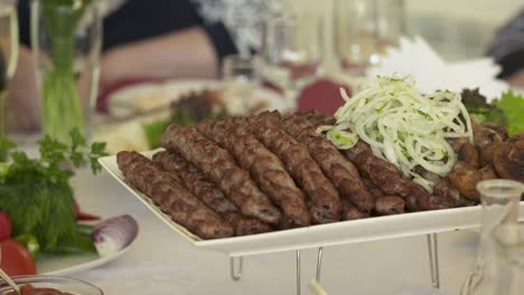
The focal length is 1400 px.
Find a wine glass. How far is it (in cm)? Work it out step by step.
Location: (292, 51)
Edges: (284, 95), (300, 15)
Size in the image = √((300 - 284)² + (95 - 15)²) = 82 px
Physical size ≈ 11.4 cm
Distance from the camera = focal length · physical size / size in the image = 1400 · 11.4 / 82 = 194.6 cm
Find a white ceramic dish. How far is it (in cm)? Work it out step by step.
Location: (179, 88)
Edges: (108, 97), (293, 104)
Size in the image = √((293 - 108)² + (104 - 97)²) = 185 px
Physical size ≈ 26.8 cm
Distance from the camera = focal length · physical size / size in the image = 1400 · 26.8 / 185 = 202.8 cm
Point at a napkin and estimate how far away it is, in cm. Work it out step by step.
Location: (439, 69)
Edges: (382, 57), (508, 85)
Size in the image = √((508 - 382)² + (85 - 57)²) = 129 px
Physical size ≈ 16.4 cm
Distance from the camera = focal length · physical size / size in the image = 1400 · 16.4 / 129 = 178.0 cm
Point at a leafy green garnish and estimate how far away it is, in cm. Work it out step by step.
Location: (180, 120)
Edges: (144, 133), (224, 110)
Size in the image = √((224 - 144)² + (133 - 110)²) = 83 px
Physical size ≈ 10.7 cm
Distance from the camera = focal length · physical size / size in the image = 1400 · 10.7 / 83 = 180.5 cm
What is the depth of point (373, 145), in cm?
128.2
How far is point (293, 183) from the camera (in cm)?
121.7
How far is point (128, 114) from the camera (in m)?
1.98
